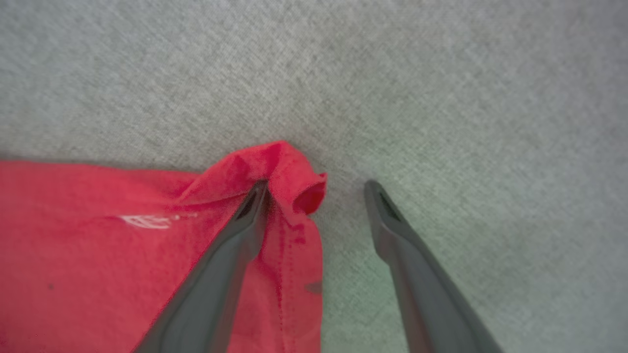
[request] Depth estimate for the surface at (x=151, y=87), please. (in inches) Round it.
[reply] Somewhere near 3 inches.
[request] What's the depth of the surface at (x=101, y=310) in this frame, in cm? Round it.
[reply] The surface at (x=101, y=310) sits about 10 centimetres away.
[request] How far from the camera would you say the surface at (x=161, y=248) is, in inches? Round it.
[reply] Looks like 4 inches.
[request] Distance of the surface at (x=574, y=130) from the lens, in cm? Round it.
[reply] 9 centimetres or so.
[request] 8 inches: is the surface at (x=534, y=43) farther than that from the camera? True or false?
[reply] False
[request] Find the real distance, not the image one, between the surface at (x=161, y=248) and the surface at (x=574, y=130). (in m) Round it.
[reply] Somewhere around 0.17 metres.
